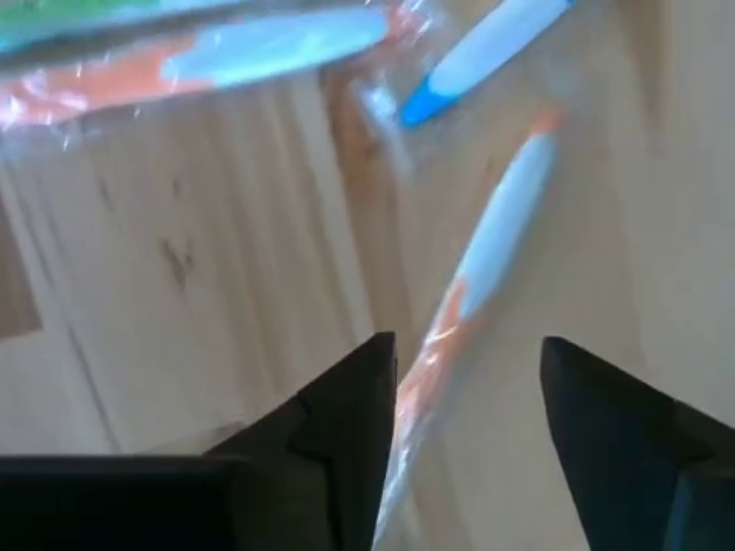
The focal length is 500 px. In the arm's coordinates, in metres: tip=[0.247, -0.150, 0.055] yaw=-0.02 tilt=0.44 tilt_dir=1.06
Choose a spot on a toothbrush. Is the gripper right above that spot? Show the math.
Toothbrush: pixel (447, 75)
Going straight down, the gripper lands at: (426, 346)
Error right in the picture ~ 0.004 m
Error up in the picture ~ 0.081 m
Picture right, in the arm's axes = (cos(yaw), sin(yaw)) = (cos(-0.02), sin(-0.02)) = (1.000, -0.020)
Picture up, in the arm's axes = (-sin(yaw), cos(yaw)) = (0.020, 1.000)
Move = error right * picture right + error up * picture up = 0.004 * (1.000, -0.020) + 0.081 * (0.020, 1.000) = (0.006, 0.081) m
Goal = tip + move = (0.247, -0.150) + (0.006, 0.081) = (0.253, -0.069) m
Length of the move = sqrt(0.006**2 + 0.081**2) = 0.081 m
Lined up (within 0.02 m)? 0.081 >= 0.02, so no
